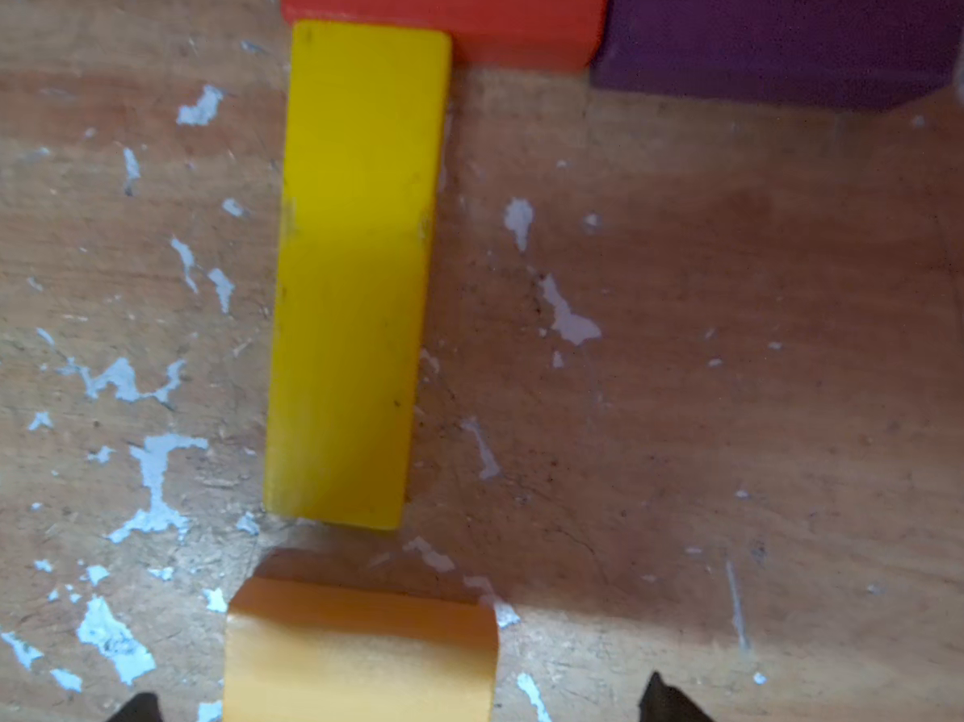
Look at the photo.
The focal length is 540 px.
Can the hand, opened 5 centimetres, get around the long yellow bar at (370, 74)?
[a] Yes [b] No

a

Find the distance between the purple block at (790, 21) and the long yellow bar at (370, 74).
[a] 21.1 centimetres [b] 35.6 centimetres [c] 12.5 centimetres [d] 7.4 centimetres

d

